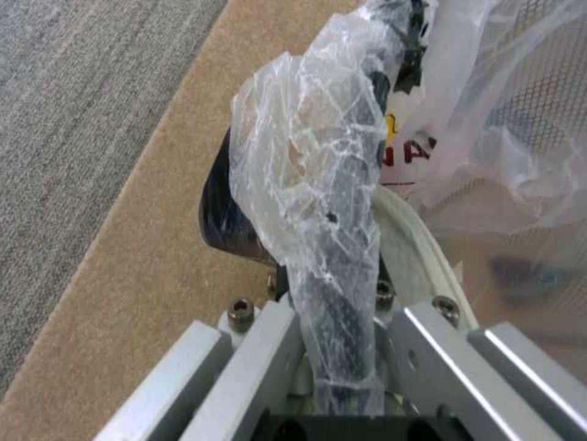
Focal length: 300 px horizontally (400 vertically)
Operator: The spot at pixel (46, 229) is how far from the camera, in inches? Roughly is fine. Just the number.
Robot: 15
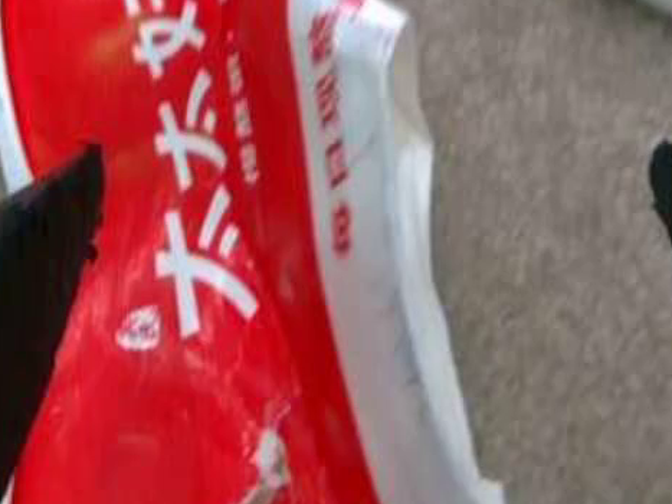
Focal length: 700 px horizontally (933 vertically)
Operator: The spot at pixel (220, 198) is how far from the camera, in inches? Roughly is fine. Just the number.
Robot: 6
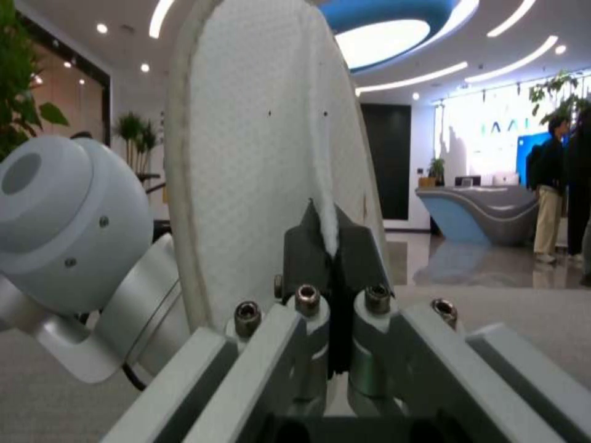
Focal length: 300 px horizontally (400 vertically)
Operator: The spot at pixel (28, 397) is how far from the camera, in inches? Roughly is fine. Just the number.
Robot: 41
